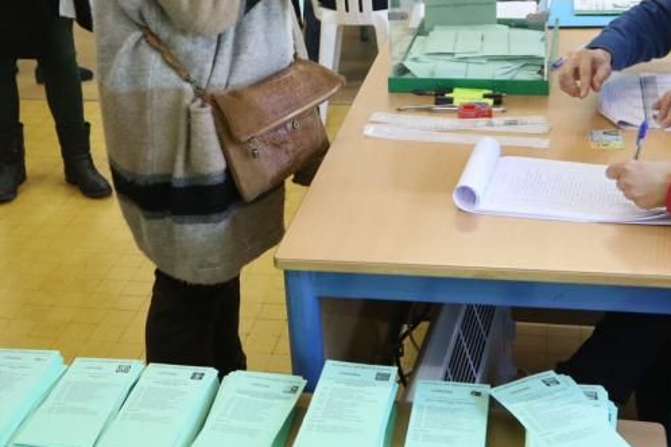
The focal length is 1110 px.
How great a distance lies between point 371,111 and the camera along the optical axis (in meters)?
2.00

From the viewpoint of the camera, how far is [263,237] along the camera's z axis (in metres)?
1.90

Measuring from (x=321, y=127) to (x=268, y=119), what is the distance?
0.18m

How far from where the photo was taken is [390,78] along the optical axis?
2.10m

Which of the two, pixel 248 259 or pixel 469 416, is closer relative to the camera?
pixel 469 416

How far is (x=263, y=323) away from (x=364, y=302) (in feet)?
2.27

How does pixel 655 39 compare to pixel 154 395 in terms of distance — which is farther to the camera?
pixel 655 39

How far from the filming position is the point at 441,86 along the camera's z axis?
6.73 feet

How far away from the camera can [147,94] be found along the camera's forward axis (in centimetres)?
175

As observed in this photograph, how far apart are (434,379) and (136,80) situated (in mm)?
654

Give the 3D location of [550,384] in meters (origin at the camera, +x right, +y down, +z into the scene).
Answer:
(0.27, 0.20, 1.45)

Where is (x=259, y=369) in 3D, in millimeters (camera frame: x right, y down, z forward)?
(-173, 325, 2527)

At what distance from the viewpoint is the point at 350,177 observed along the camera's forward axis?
1736mm

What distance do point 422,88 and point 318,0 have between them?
1.89m

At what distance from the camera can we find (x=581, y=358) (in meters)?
1.91

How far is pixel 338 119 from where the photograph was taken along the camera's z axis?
3909 mm

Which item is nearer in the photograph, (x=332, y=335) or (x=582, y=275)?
(x=582, y=275)

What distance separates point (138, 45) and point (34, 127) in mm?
2532

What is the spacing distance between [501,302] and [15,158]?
7.94 feet

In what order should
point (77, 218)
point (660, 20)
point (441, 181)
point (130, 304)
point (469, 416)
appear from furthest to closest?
point (77, 218) → point (130, 304) → point (660, 20) → point (441, 181) → point (469, 416)

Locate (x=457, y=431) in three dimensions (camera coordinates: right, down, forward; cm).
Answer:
(14, 25, 138)

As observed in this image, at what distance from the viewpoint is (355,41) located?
16.2 feet

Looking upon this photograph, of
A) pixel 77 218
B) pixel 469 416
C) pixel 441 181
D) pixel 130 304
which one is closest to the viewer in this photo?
pixel 469 416
